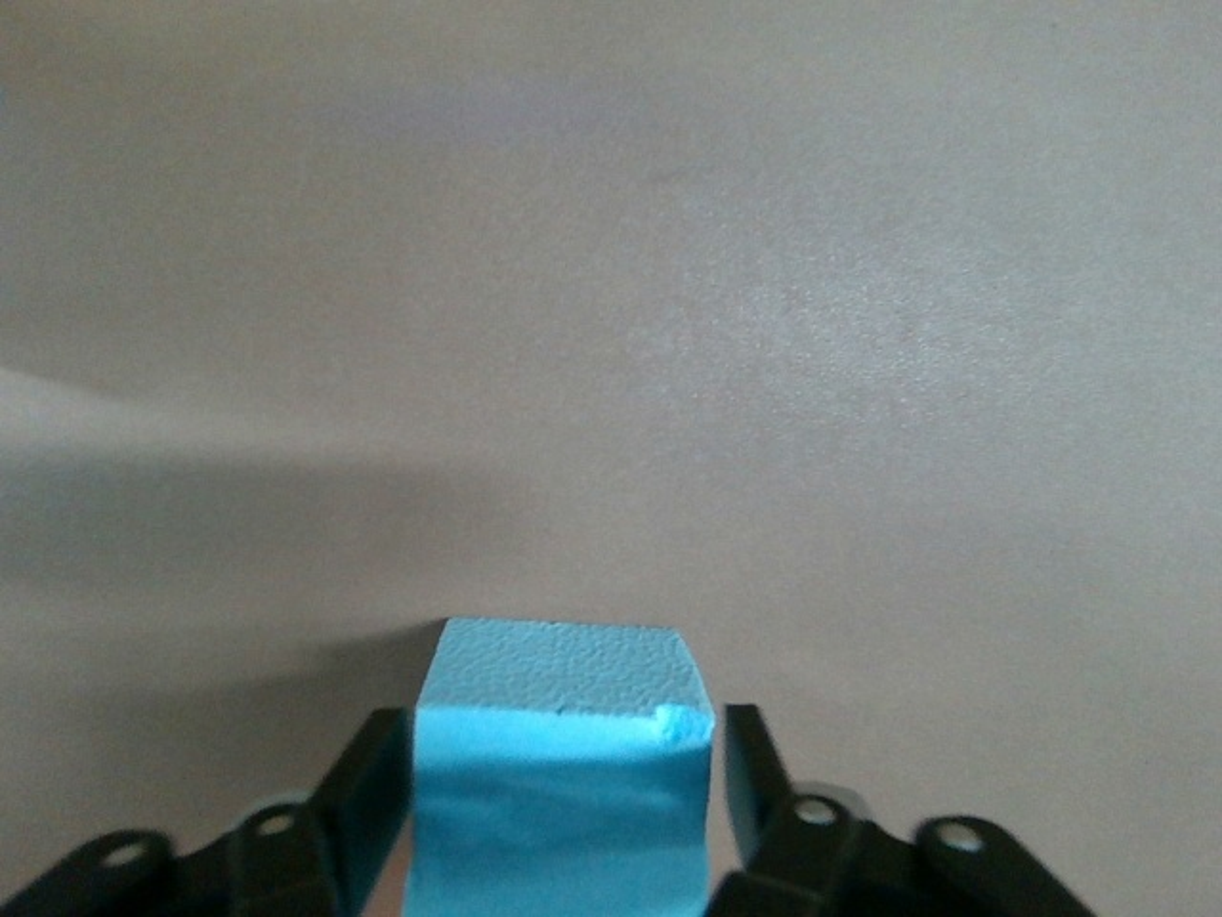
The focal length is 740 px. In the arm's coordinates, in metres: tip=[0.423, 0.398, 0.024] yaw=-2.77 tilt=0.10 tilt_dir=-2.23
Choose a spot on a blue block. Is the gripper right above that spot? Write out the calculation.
Blue block: pixel (562, 749)
Spot straight below the gripper: (566, 730)
Error right in the image ≈ -0.001 m
Error up in the image ≈ 0.005 m, after correcting for the viewing angle (in raw pixels, the point is below the landing spot)
Image right, in the arm's axes = (cos(yaw), sin(yaw)) = (cos(-2.77), sin(-2.77)) = (-0.932, -0.363)
Image up, in the arm's axes = (-sin(yaw), cos(yaw)) = (0.363, -0.932)
Move = error right × image right + error up × image up = -0.001 × (-0.932, -0.363) + 0.005 × (0.363, -0.932) = (0.003, -0.004) m
New position = tip + move = (0.423, 0.398) + (0.003, -0.004) = (0.426, 0.394) m
Length of the move = √(0.003² + (-0.004)²) = 0.005 m
Lined up (within 0.02 m)? 0.005 < 0.02, so yes
